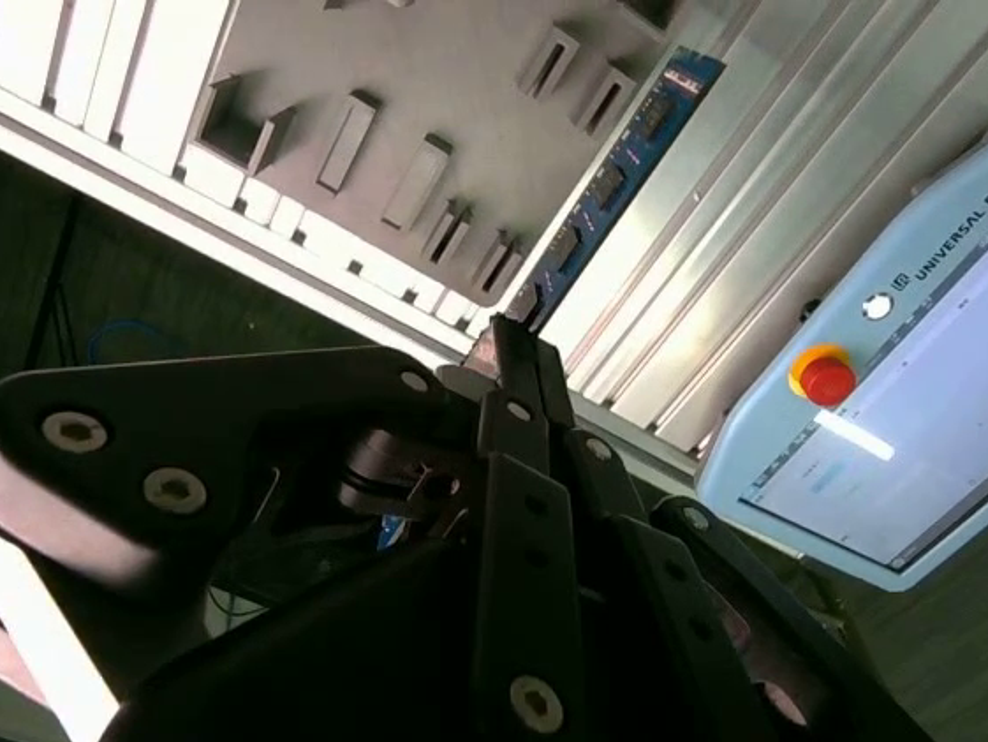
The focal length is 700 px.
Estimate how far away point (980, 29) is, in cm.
36.7
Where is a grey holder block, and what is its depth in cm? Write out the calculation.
Position in the image: (557, 51)
Edges: (528, 94), (568, 34)
Size in pixels = sqrt((568 - 528)^2 + (94 - 34)^2) = 72 px
True size: about 3.7 cm
Distance from the camera = focal length * true size / size in pixels = 700 * 3.7 / 72 = 36.0 cm
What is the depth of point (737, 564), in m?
0.119
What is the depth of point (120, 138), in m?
0.419
